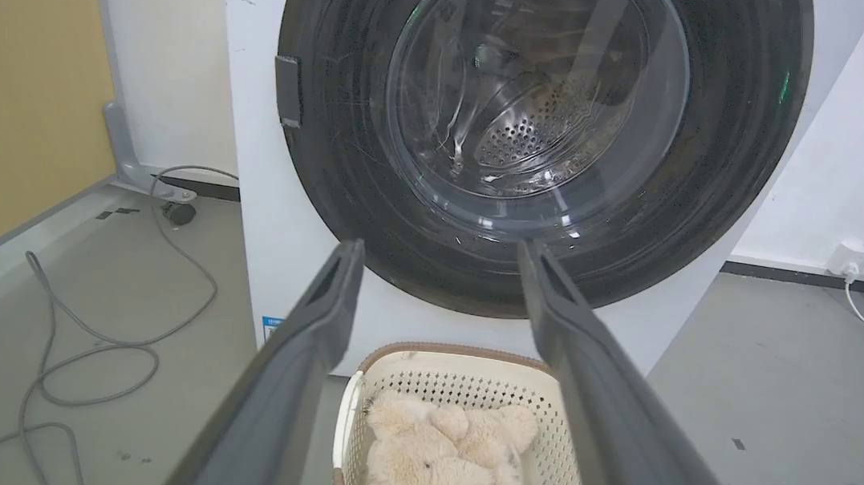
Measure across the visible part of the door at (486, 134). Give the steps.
Actual span ≈ 49.5 cm
Opposite edges: (285, 134), (790, 134)
Span in pixels = 790 - 285 = 505 px
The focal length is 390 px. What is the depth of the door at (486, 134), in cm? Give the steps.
Distance from the camera = focal length × actual span / span in pixels = 390 × 49.5 / 505 = 38.2 cm
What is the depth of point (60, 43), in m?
0.728
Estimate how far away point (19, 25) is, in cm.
64.1
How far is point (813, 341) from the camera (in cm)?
96.6
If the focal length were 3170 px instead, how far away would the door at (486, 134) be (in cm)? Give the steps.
Distance from the camera = focal length × actual span / span in pixels = 3170 × 49.5 / 505 = 310.7 cm
